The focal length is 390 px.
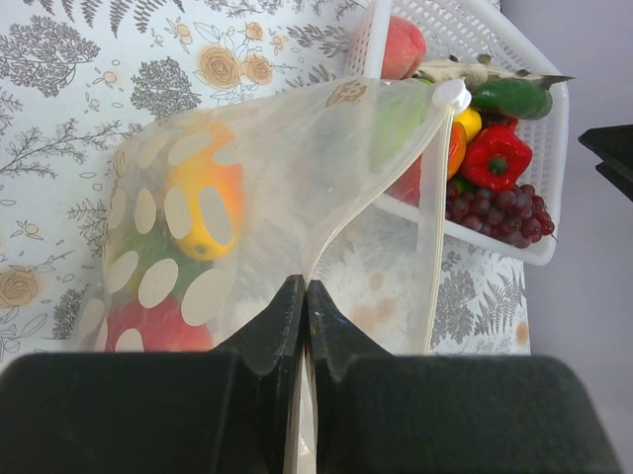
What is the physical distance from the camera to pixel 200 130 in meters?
0.239

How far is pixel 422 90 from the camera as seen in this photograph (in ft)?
0.566

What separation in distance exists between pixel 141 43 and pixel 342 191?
0.267 m

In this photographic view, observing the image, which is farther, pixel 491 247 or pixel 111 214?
pixel 491 247

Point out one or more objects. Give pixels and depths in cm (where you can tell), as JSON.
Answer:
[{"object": "zip-top bag", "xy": [287, 168], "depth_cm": 19.1}, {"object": "zipper", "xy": [440, 227]}, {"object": "orange-yellow fruit", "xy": [206, 240], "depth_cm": 19.5}, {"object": "white slider", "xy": [451, 96], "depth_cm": 16.4}]

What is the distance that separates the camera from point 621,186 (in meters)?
0.375

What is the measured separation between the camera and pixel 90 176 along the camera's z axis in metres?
0.306

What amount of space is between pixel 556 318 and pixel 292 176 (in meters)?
0.674

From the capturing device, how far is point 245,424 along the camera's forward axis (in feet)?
0.123

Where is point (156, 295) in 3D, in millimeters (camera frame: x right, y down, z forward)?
(-80, 29, 204)

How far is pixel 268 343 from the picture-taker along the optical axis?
0.083 m

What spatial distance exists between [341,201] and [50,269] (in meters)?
0.248

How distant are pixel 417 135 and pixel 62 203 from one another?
10.60 inches

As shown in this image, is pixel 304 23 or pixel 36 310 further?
pixel 304 23

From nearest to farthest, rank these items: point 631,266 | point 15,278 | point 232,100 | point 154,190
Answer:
1. point 154,190
2. point 15,278
3. point 232,100
4. point 631,266

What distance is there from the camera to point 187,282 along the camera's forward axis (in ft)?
0.633

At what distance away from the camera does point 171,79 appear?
341 millimetres

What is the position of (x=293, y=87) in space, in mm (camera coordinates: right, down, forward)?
(-16, -162, 409)
